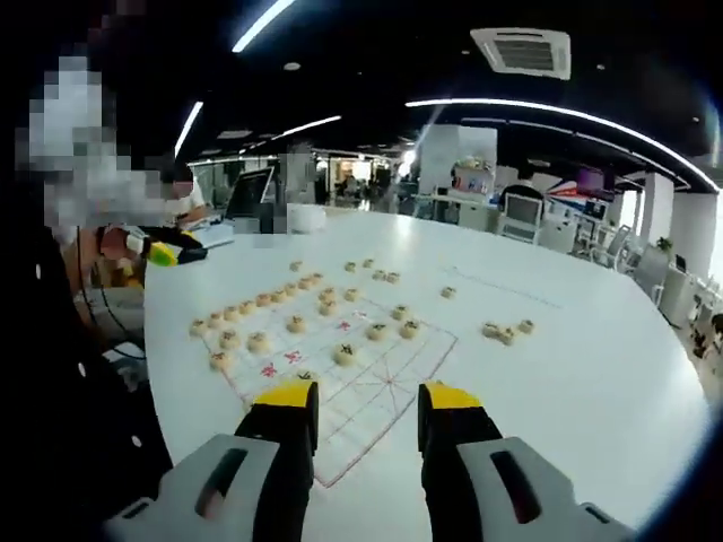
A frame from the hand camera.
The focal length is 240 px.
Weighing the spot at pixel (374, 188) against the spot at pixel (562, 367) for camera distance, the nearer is the spot at pixel (562, 367).
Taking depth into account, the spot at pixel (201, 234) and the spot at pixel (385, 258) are 76cm apart.
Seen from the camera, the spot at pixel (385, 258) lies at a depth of 59cm.
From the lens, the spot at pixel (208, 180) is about 457cm away.
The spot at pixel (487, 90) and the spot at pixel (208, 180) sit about 612cm from each other.
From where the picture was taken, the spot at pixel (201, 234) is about 80cm away.
